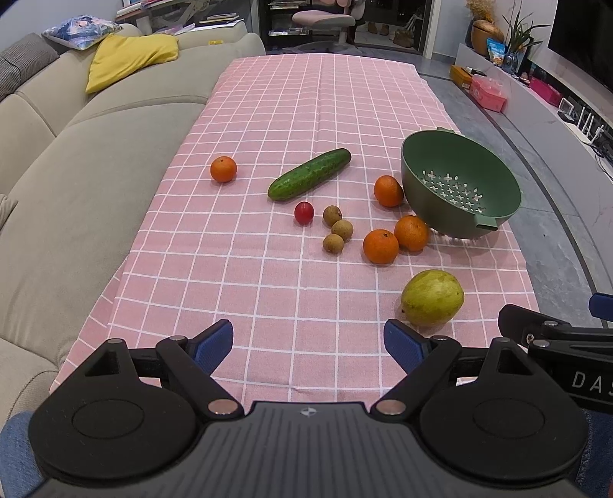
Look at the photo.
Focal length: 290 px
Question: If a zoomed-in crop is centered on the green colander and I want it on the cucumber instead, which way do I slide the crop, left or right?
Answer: left

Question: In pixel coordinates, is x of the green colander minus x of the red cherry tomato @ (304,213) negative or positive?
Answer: positive

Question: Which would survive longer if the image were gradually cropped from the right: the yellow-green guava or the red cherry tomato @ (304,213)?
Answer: the red cherry tomato

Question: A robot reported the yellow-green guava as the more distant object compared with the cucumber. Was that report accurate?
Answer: no

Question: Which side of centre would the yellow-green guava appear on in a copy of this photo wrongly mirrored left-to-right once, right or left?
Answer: left

